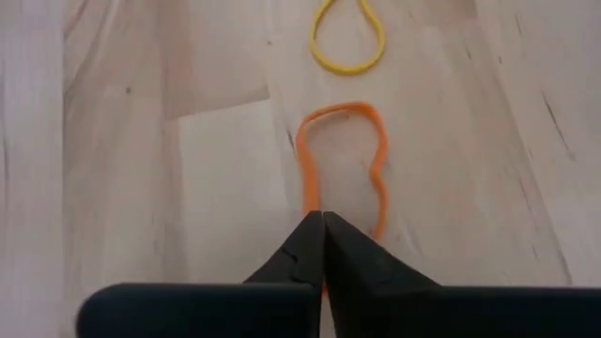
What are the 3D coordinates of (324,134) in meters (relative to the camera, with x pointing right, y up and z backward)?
(0.011, 0.014, -0.122)

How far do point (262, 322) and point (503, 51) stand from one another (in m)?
0.142

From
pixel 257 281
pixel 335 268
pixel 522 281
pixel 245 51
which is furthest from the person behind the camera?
pixel 245 51

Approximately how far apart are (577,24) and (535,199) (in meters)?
0.077

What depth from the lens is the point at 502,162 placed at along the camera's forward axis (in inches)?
4.47

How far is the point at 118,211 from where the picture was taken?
12.2cm

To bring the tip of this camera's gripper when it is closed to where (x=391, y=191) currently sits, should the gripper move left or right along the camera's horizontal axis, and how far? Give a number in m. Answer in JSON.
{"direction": "right", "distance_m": 0.025}

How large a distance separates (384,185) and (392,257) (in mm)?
49

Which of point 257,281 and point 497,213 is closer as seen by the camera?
point 257,281

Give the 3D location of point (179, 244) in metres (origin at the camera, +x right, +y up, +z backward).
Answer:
(-0.045, -0.028, -0.117)

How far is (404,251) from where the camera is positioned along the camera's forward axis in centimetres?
11.0

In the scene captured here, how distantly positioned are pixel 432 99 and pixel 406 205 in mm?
45

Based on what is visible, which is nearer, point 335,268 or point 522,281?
point 335,268

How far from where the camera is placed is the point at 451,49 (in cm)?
12.5

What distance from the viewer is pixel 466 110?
119 mm

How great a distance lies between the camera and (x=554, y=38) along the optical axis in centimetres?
12.3

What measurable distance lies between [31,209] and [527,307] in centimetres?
16.4

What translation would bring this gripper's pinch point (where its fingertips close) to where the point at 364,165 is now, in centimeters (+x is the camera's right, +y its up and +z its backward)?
(1.5, 2.0, -0.9)

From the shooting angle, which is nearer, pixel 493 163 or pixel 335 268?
pixel 335 268

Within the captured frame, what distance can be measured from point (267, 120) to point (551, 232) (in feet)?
0.370

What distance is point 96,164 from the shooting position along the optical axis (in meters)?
0.127

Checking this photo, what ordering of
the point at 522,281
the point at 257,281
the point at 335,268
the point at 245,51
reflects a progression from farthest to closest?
the point at 245,51 > the point at 522,281 > the point at 335,268 > the point at 257,281

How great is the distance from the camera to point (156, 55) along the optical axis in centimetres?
13.6

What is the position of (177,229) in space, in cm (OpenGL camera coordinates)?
(-4.7, -2.3, -11.8)

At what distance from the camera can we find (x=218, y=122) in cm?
12.7

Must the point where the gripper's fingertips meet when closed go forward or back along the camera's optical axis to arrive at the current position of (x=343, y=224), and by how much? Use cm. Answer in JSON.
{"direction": "back", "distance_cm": 1.8}

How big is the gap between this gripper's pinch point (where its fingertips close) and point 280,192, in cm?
2.2
